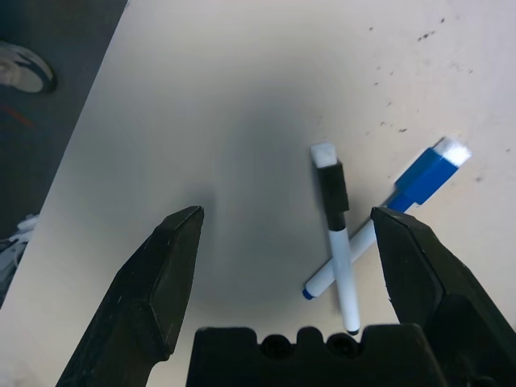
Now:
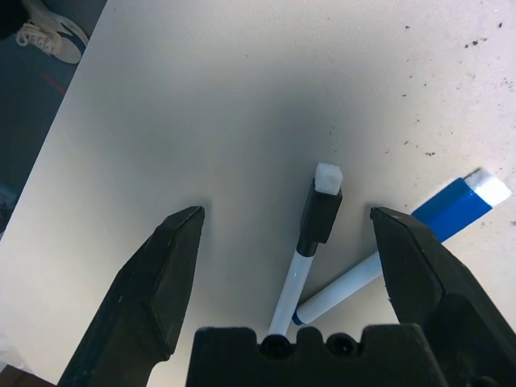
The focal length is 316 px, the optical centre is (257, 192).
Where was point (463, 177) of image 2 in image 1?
[432, 147]
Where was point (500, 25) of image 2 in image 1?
[442, 21]
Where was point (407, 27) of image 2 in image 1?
[371, 29]
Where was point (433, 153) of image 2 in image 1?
[405, 129]
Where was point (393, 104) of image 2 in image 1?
[367, 92]
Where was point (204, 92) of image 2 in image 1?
[206, 101]
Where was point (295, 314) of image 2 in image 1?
[305, 289]
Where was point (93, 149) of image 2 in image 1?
[106, 165]
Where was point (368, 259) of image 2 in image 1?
[363, 229]
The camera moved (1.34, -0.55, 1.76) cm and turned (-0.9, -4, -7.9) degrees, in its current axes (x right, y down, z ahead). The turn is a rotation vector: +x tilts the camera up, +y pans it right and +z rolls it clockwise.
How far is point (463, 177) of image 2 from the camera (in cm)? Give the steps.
Match in image 1: (432, 147)
Lens distortion: small
Without the rotation = (432, 147) rotated by (0.9, 4, 7.9) degrees = (468, 167)
Disparity in y = 167 - 177 = -10 px
Pixels from centre = 167 - 192 = -25 px
Depth = (focal length * move down - pixels from centre * move ahead) / disparity = (316 * (-0.55) - (-25) * 1.76) / (-10) = (-173.8 - (-44)) / (-10) = -129.8 / (-10) = 13.0 cm
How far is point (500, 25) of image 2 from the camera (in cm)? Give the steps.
Match in image 1: (442, 21)
Lens distortion: small
Without the rotation = (442, 21) rotated by (0.9, 4, 7.9) degrees = (498, 36)
Disparity in y = 36 - 25 = 11 px
Pixels from centre = 36 - 192 = -156 px
Depth = (focal length * move down - pixels from centre * move ahead) / disparity = (316 * (-0.55) - (-156) * 1.76) / 11 = (-173.8 - (-274.56)) / 11 = 100.76 / 11 = 9.2 cm
